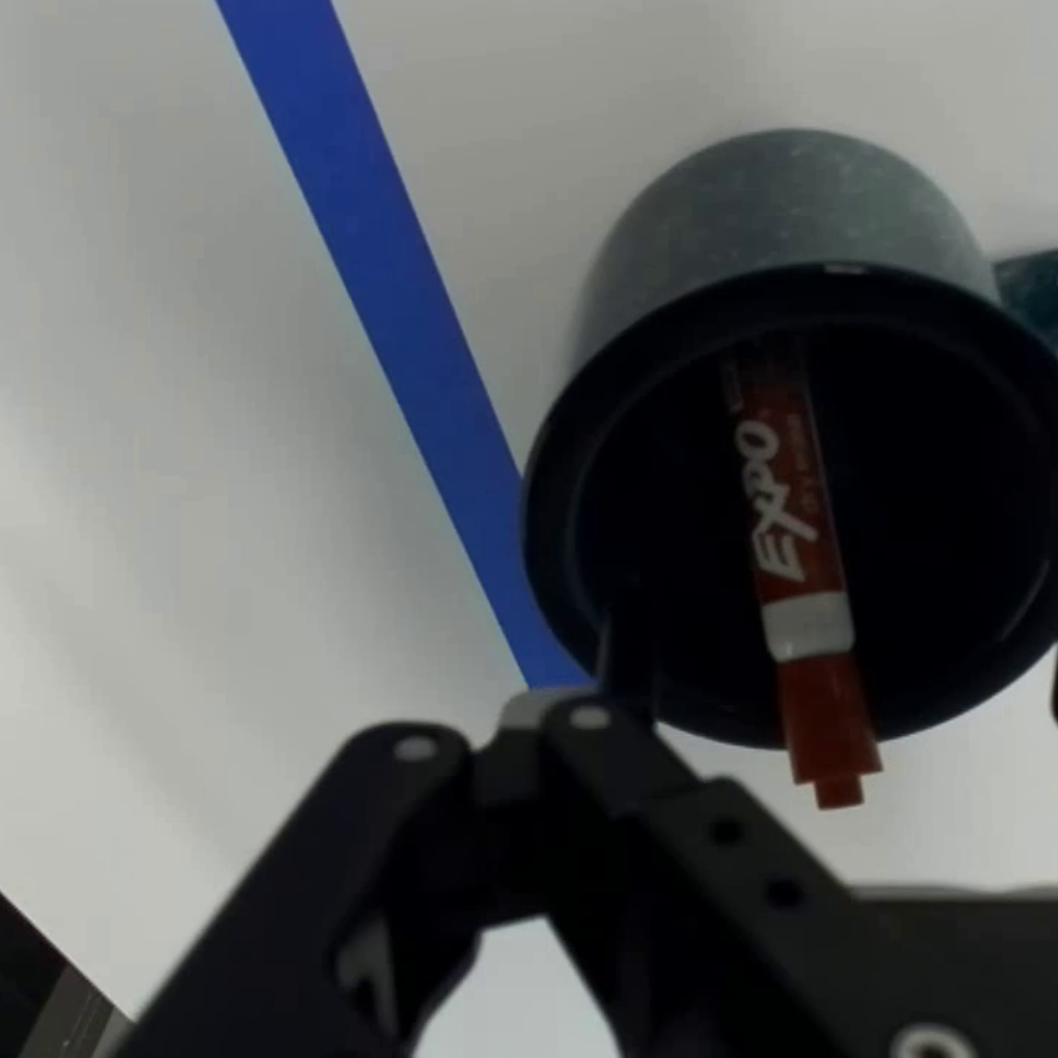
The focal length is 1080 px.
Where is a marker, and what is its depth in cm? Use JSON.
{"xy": [801, 573], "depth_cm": 20.4}
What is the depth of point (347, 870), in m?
0.096
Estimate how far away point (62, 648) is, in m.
0.335
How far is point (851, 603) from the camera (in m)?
0.218
